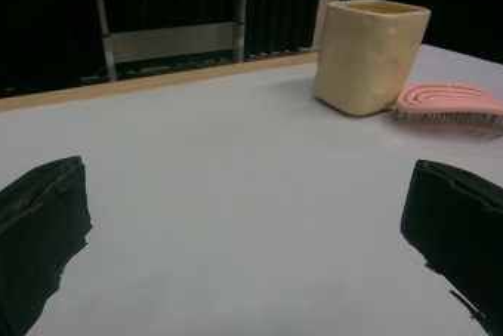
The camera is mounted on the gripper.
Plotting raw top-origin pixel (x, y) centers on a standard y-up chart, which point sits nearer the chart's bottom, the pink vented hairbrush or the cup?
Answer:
the cup
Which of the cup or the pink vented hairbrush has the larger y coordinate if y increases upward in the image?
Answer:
the cup
